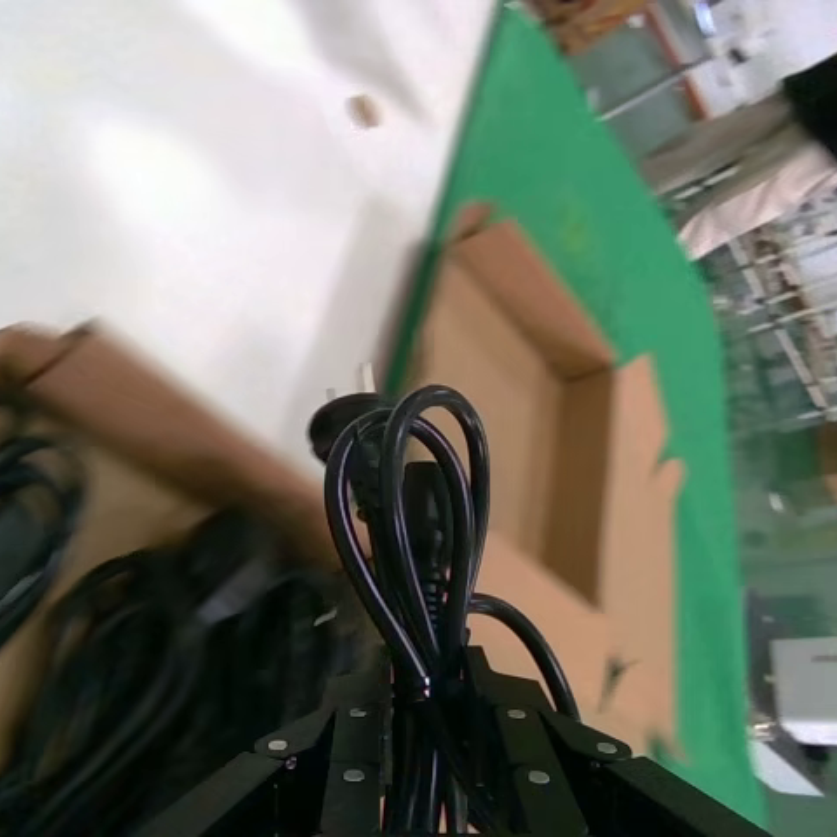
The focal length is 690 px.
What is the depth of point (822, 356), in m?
4.737
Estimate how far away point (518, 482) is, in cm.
52.1
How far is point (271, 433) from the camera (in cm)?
36.5
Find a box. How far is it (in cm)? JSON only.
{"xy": [585, 489], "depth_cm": 52.9}
